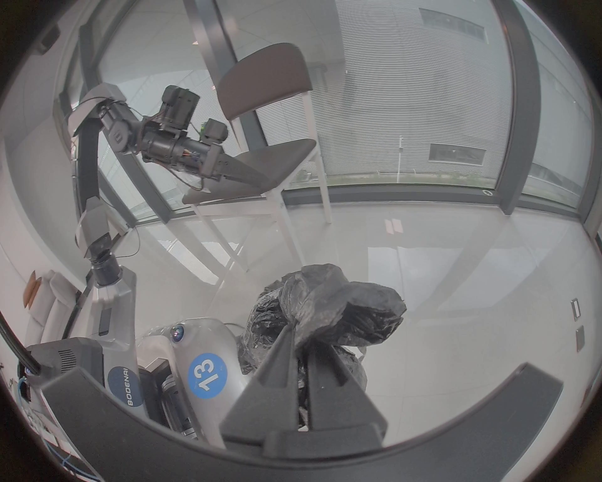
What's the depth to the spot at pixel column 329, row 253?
70.2 cm
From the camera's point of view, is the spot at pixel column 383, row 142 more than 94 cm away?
no
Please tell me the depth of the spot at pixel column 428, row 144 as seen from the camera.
58.7 cm
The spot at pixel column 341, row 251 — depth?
69.5 cm
